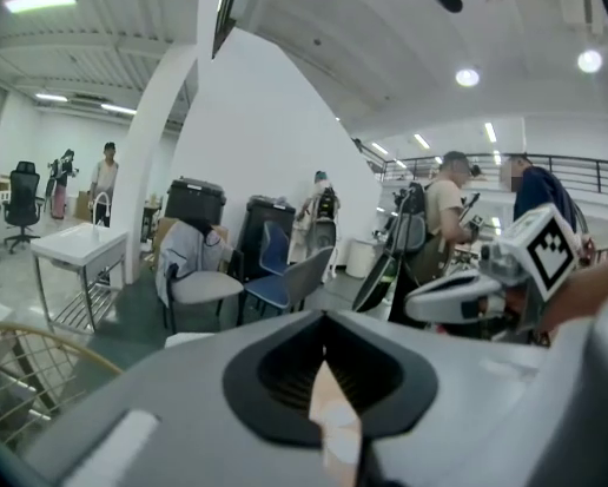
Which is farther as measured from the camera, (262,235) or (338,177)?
(338,177)

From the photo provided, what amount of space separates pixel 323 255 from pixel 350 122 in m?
8.60

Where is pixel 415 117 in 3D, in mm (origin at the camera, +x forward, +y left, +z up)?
(5311, -4466, 5061)

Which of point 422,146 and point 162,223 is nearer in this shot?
point 162,223

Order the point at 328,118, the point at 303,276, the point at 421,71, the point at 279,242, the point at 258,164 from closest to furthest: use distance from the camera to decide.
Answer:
the point at 303,276
the point at 279,242
the point at 258,164
the point at 328,118
the point at 421,71

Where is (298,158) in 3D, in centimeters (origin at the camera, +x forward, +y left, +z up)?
(274.6, 10.4, 140.6)

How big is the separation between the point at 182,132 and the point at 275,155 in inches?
54.07

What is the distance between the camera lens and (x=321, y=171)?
2.85 m

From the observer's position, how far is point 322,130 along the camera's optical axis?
2.82 meters

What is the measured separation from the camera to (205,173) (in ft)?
7.07

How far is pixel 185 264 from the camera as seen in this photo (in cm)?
112.6

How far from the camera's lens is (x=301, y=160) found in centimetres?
277.6

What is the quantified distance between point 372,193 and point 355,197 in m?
0.61

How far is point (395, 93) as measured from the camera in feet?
15.44

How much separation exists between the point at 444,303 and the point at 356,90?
7.98 meters

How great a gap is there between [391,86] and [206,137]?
6.54m

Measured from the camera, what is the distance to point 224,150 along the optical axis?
2.18 meters

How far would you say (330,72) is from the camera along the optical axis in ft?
15.17

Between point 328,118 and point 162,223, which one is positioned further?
point 328,118

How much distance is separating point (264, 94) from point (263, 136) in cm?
69.7

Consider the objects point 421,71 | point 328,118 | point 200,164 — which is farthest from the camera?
point 421,71

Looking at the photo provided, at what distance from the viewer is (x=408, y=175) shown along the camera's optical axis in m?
5.82

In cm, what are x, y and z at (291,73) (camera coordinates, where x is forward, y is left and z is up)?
(225.7, 27.5, 287.3)
